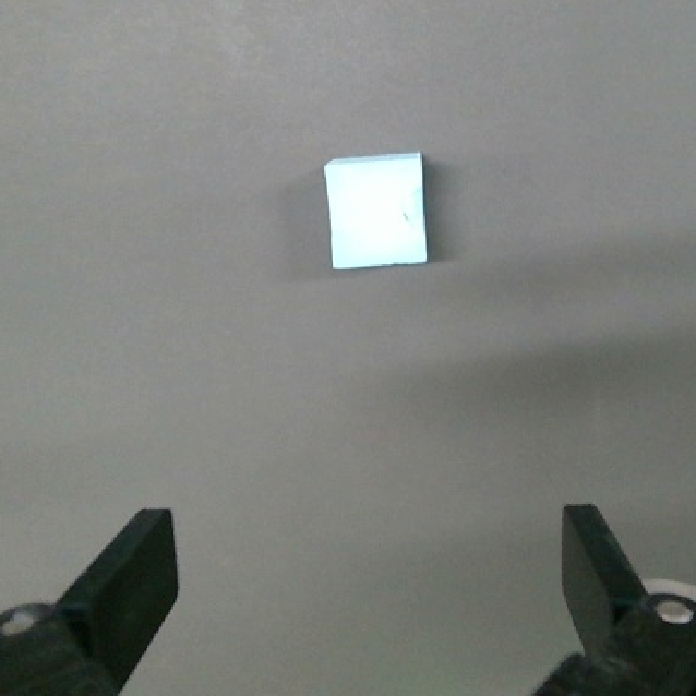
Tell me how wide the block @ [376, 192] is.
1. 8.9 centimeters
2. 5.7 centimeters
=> 2
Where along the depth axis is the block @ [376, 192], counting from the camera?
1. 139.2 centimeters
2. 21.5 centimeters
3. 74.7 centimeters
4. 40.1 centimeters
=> 4
